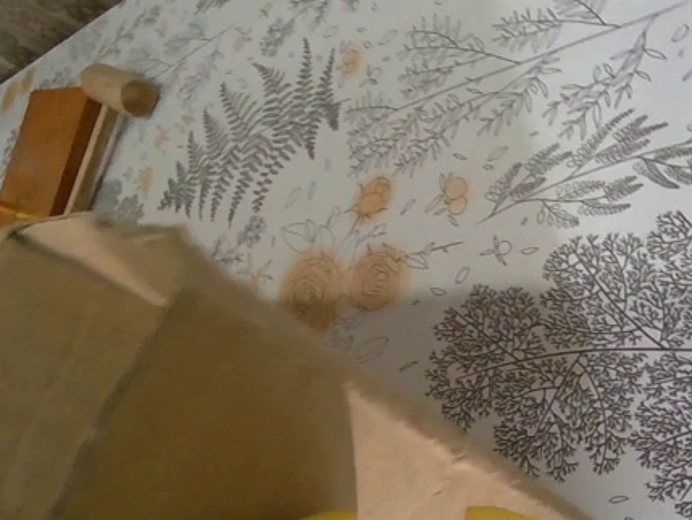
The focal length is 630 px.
[request] How far is pixel (x=547, y=275) from me, looking through this camera?
[reply] 22.1 cm
[request] How much distance separates the camera from pixel (x=502, y=459)?
[reply] 21.3 cm
[request] Between pixel (x=502, y=459) and pixel (x=149, y=83), what's the distance?
[reply] 36.6 cm
